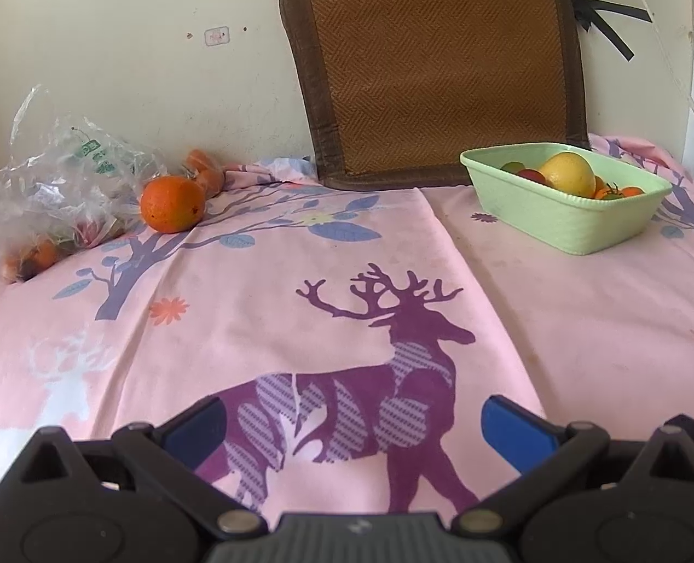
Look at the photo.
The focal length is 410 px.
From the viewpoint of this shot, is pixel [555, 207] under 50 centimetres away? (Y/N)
Y
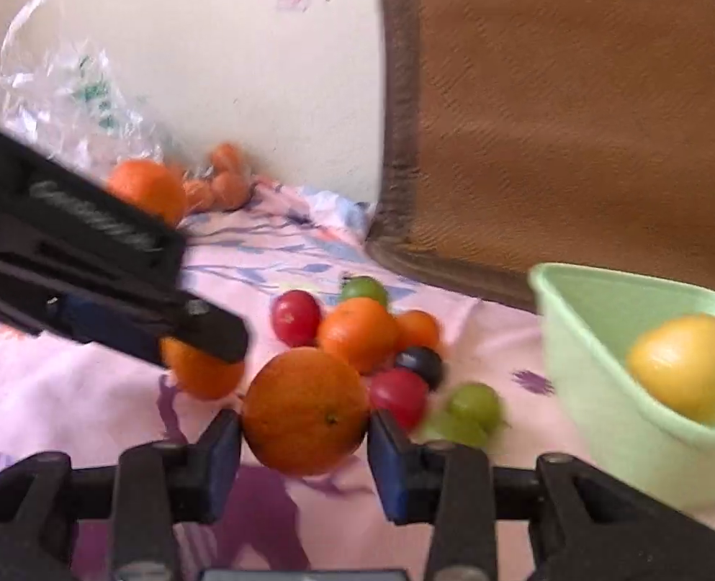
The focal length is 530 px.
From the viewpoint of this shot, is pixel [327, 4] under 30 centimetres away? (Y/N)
N
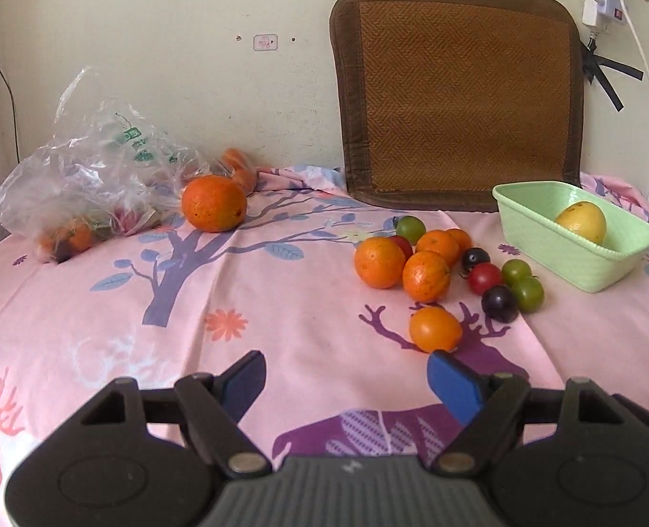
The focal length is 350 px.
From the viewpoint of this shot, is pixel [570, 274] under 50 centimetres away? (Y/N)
Y
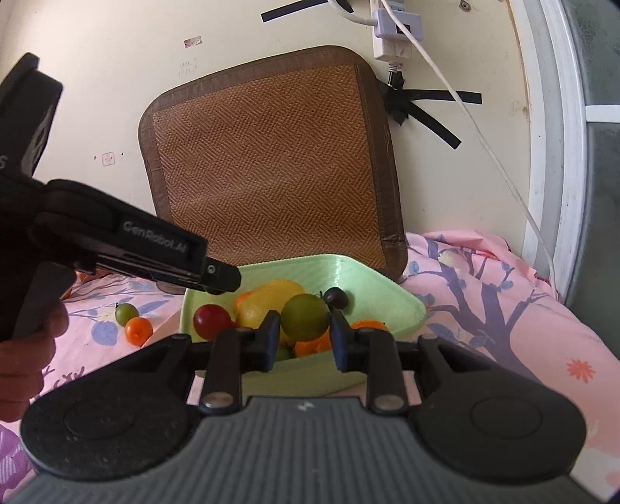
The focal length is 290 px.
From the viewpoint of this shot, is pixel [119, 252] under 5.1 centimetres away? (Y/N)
N
